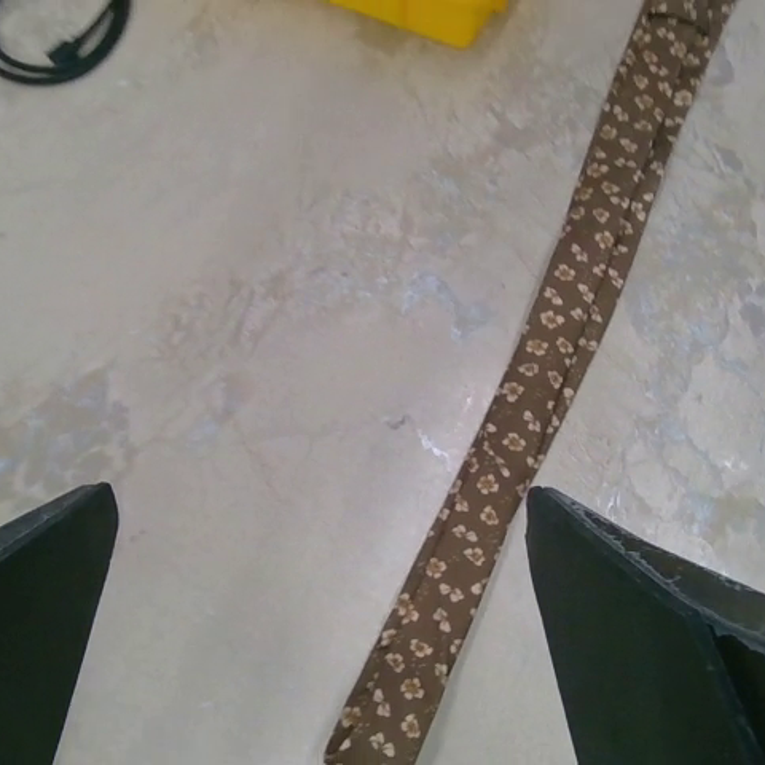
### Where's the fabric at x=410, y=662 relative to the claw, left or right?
right

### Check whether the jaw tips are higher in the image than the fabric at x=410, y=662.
yes

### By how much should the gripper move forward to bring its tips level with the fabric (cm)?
4.9 cm

